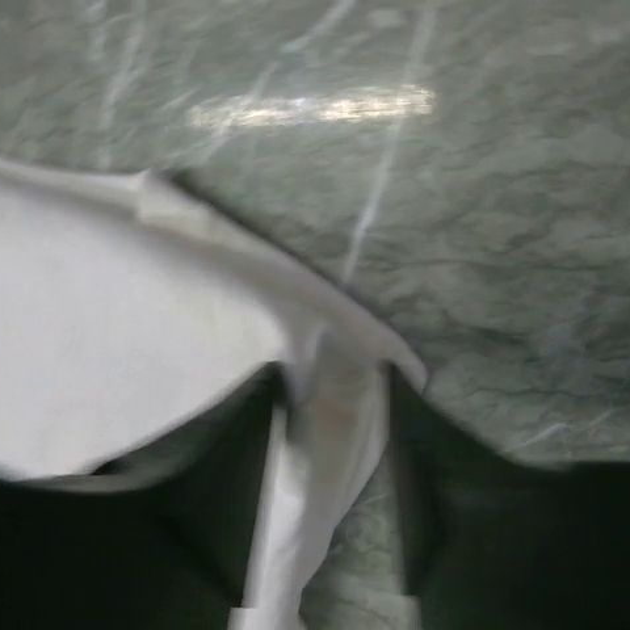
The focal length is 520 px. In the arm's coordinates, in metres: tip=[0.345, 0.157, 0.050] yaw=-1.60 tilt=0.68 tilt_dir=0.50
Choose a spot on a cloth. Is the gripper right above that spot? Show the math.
Cloth: pixel (96, 307)
Going straight down, the gripper lands at: (349, 358)
Gap right in the image: about -0.100 m
Gap up in the image: about 0.007 m
Image right, in the arm's axes = (cos(yaw), sin(yaw)) = (cos(-1.60), sin(-1.60)) = (-0.029, -1.000)
Image up, in the arm's axes = (-sin(yaw), cos(yaw)) = (1.000, -0.029)
Move = gap right * image right + gap up * image up = -0.100 * (-0.029, -1.000) + 0.007 * (1.000, -0.029) = (0.010, 0.100) m
New position = tip + move = (0.345, 0.157) + (0.010, 0.100) = (0.355, 0.257) m
Distance to move = sqrt(0.010^2 + 0.100^2) = 0.100 m
Lined up (within 0.02 m)? 0.100 >= 0.02, so no
